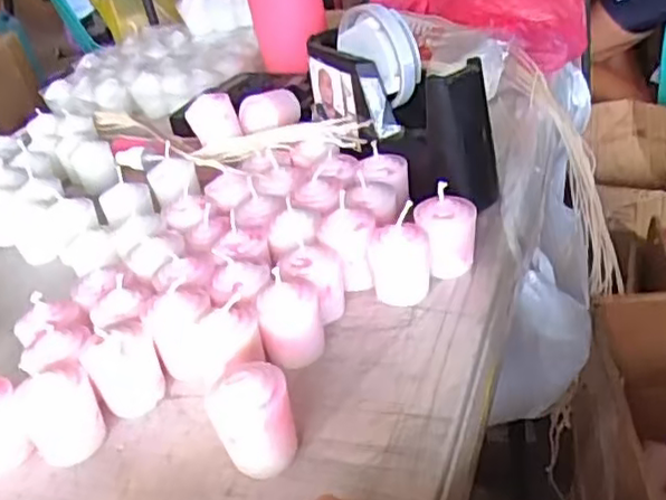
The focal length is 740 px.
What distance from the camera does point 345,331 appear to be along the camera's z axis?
1.453ft

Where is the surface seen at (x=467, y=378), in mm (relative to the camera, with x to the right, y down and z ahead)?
(72, 68, 396)

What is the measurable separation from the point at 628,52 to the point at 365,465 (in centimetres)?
156.1

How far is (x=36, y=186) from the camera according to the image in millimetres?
629

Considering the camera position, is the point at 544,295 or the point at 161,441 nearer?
the point at 161,441

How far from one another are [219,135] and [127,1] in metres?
1.784

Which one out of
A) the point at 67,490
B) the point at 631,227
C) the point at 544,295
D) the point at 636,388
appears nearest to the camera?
the point at 67,490

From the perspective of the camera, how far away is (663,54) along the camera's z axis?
1637 mm

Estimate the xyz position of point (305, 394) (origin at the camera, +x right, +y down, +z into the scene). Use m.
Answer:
(-0.015, 0.079, 0.408)

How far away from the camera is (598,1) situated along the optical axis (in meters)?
1.581

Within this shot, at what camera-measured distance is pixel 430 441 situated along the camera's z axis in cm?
36.2

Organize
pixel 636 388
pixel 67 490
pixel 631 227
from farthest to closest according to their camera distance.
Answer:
pixel 631 227 → pixel 636 388 → pixel 67 490

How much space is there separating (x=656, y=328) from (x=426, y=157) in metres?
0.335

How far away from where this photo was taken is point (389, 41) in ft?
1.768

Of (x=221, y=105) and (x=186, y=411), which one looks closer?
(x=186, y=411)

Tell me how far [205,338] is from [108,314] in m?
0.067

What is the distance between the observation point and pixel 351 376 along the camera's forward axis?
1.347 feet

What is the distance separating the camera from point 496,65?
64.6cm

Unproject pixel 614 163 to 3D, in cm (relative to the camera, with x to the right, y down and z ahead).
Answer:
(54.9, -16.8, 144.1)

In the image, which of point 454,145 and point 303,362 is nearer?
point 303,362

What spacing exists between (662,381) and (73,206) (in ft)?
1.909

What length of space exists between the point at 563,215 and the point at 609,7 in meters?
1.141

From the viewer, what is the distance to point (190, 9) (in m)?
0.977
